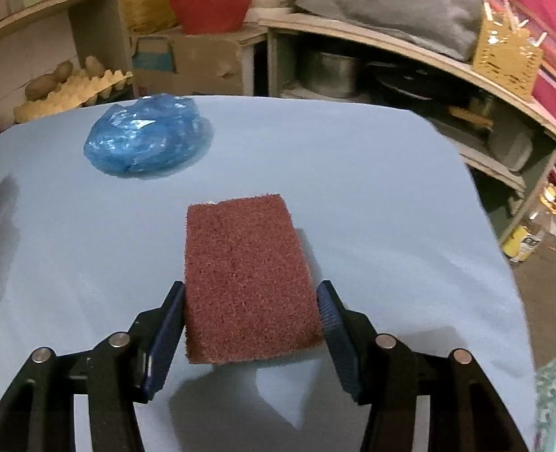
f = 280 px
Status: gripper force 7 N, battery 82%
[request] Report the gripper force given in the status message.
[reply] The gripper force is 7 N.
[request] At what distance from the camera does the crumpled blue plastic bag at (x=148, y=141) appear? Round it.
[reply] Estimated at 20cm.
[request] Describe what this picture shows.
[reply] A reddish-brown textured block sits between two black gripper fingers on a pale blue table, with a crumpled blue plastic item behind it and cluttered shelves in the background.
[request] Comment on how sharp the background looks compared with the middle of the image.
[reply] The background is somewhat blurry, while the middle of the image is sharper.
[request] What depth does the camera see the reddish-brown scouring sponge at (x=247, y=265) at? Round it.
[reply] 11cm, roughly.
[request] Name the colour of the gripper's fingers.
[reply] Black
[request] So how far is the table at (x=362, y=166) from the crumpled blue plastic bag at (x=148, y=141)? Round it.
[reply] Looks like 19cm.
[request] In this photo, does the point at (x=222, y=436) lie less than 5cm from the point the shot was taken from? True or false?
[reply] false
